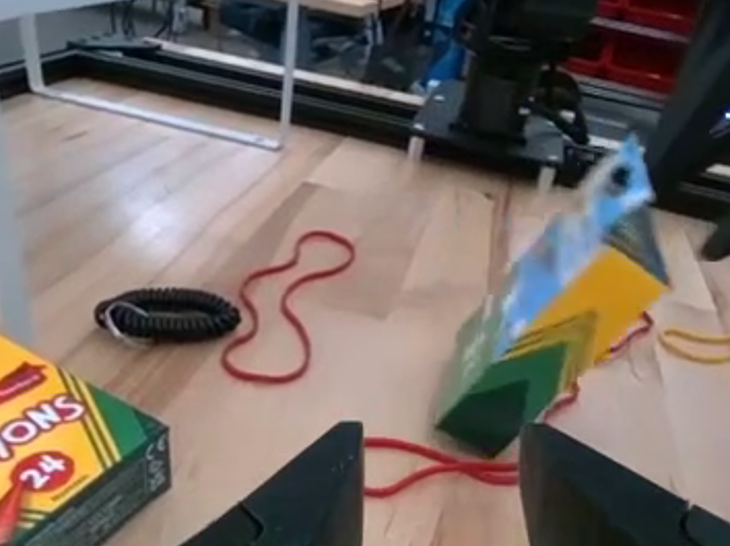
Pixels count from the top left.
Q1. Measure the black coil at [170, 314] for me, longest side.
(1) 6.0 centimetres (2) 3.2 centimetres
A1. (1)

